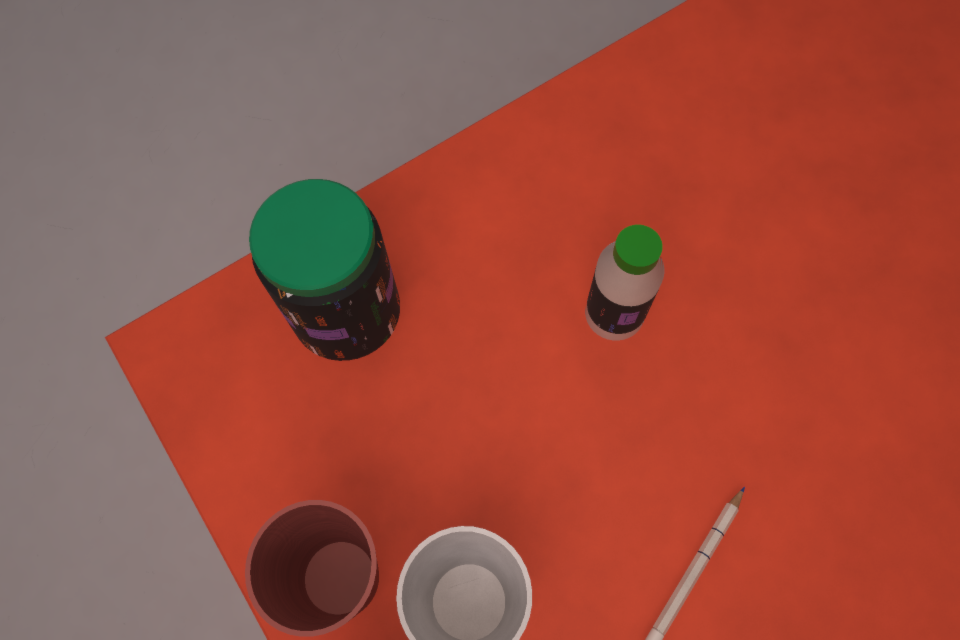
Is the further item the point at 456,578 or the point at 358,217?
the point at 456,578

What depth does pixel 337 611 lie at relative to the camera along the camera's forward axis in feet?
1.870

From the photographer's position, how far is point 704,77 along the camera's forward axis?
724 mm

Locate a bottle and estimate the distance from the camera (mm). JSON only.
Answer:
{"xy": [625, 283], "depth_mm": 554}

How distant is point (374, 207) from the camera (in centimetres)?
68.5

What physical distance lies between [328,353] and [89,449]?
79.4 cm

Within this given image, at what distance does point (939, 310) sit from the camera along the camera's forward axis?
2.112 feet

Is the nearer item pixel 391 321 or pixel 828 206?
pixel 391 321

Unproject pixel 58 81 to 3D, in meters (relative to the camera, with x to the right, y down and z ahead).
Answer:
(-0.742, -0.420, 1.476)

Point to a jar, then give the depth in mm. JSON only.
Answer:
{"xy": [326, 268], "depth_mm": 515}

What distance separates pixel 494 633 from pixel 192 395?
0.282m

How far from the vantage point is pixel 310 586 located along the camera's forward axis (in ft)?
1.890

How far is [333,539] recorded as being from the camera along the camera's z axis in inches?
22.75

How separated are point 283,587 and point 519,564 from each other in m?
0.156

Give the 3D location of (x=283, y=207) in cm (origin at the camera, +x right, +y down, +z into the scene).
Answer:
(-12.5, -7.1, 53.1)

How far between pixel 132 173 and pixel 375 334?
97.9 cm

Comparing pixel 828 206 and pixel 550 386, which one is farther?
pixel 828 206

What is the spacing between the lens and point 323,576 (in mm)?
578

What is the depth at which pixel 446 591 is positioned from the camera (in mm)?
573
